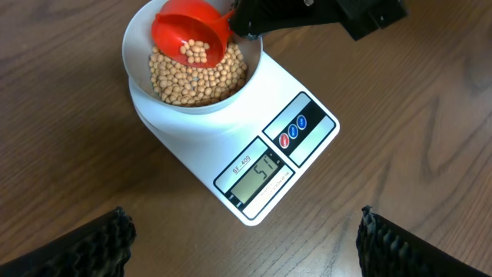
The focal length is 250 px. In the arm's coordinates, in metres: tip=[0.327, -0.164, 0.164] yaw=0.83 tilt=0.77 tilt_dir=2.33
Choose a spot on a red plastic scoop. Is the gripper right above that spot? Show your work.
Red plastic scoop: pixel (188, 20)
Going straight down, the gripper lands at: (236, 221)
Error right in the image ≈ -0.045 m
Error up in the image ≈ 0.158 m
Image right, in the arm's axes = (cos(yaw), sin(yaw)) = (cos(0.83), sin(0.83)) = (0.675, 0.738)
Image up, in the arm's axes = (-sin(yaw), cos(yaw)) = (-0.738, 0.675)
Move = error right × image right + error up × image up = -0.045 × (0.675, 0.738) + 0.158 × (-0.738, 0.675) = (-0.147, 0.073) m
New position = tip + move = (0.327, -0.164) + (-0.147, 0.073) = (0.180, -0.091) m
Length of the move = √((-0.147)² + 0.073²) = 0.164 m
Lined up (within 0.02 m)? 0.164 ≥ 0.02, so no
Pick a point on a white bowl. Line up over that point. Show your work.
White bowl: pixel (137, 38)
Going straight down, the gripper lands at: (236, 221)
Error right in the image ≈ -0.094 m
Error up in the image ≈ 0.154 m
Image right, in the arm's axes = (cos(yaw), sin(yaw)) = (cos(0.83), sin(0.83)) = (0.675, 0.738)
Image up, in the arm's axes = (-sin(yaw), cos(yaw)) = (-0.738, 0.675)
Move = error right × image right + error up × image up = -0.094 × (0.675, 0.738) + 0.154 × (-0.738, 0.675) = (-0.177, 0.035) m
New position = tip + move = (0.327, -0.164) + (-0.177, 0.035) = (0.150, -0.129) m
Length of the move = √((-0.177)² + 0.035²) = 0.180 m
Already lined up (within 0.02 m)? 0.180 ≥ 0.02, so no
